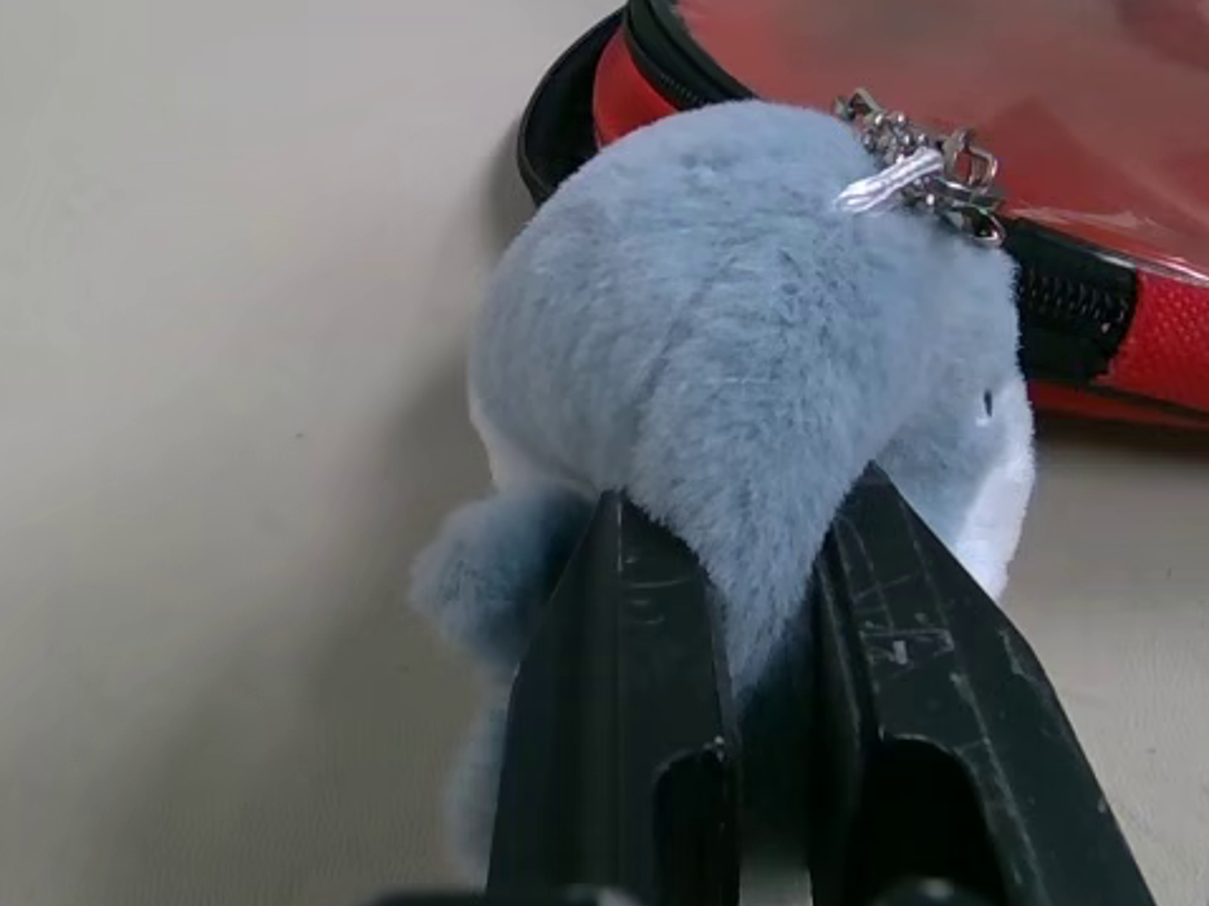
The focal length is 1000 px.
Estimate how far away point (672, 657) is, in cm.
6.3
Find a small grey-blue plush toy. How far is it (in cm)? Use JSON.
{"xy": [707, 339], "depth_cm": 7.7}
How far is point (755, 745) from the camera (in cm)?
7.1
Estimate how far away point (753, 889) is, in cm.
7.1
